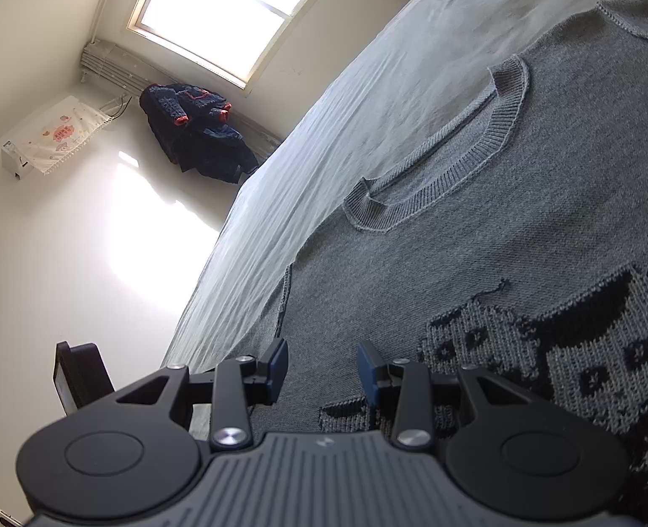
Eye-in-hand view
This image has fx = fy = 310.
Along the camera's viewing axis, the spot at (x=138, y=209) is 190 cm out.
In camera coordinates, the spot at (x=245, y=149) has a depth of 226 cm.
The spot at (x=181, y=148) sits 213 cm from the camera.
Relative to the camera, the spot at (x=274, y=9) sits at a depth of 175 cm.
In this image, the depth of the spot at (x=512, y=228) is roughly 12 cm.
